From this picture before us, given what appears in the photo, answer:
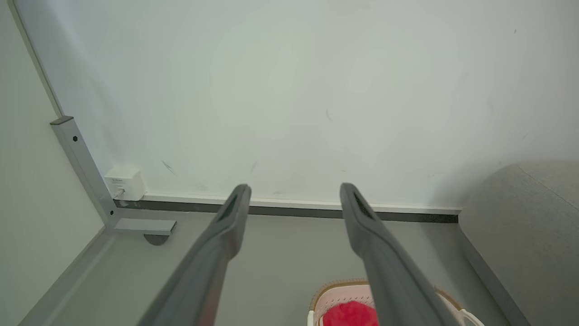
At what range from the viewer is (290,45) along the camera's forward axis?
19.89 inches

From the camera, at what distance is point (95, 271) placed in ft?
1.893

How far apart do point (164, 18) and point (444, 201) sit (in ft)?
3.192

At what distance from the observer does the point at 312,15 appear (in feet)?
1.552

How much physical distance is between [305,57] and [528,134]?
2.246ft

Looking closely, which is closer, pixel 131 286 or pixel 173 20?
pixel 173 20

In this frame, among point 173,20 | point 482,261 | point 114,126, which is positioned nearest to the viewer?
point 173,20

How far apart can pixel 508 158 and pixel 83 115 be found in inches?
49.91

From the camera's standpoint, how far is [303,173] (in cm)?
70.0

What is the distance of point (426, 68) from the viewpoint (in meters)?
0.526

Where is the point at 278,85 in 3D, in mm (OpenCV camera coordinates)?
(-29, -220, 555)

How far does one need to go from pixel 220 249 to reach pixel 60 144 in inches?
24.58

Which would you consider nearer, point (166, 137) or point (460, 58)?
point (460, 58)

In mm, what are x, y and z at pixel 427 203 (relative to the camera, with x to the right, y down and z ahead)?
(478, 108, 761)

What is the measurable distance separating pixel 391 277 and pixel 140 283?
2.307ft

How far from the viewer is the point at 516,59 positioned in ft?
1.659

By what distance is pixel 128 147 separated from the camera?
65.9 cm

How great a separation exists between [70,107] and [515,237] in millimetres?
1171

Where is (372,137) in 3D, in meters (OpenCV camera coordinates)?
(0.234, -0.100, 0.629)

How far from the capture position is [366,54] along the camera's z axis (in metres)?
0.512

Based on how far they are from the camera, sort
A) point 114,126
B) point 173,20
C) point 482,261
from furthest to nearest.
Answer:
point 114,126 → point 482,261 → point 173,20

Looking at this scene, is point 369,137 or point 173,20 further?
point 369,137

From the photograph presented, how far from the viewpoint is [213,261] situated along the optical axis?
0.230ft
